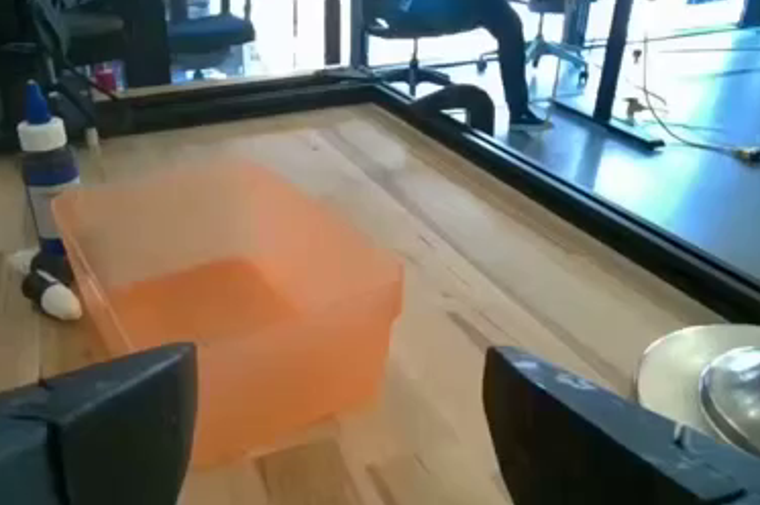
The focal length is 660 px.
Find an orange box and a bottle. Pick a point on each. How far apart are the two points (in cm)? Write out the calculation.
Orange box: pixel (219, 263), depth ≈ 41.8 cm
Bottle: pixel (51, 174), depth ≈ 40.3 cm
Gap in the image plane ≈ 11.5 cm
Depth gap = 41.8 - 40.3 = 1.5 cm
Distance = √(gap in the image plane² + depth gap²) = √(11.5² + 1.5²) = 11.6 cm
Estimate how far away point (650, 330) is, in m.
0.35
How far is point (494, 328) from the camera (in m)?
0.36
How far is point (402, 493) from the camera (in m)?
0.26
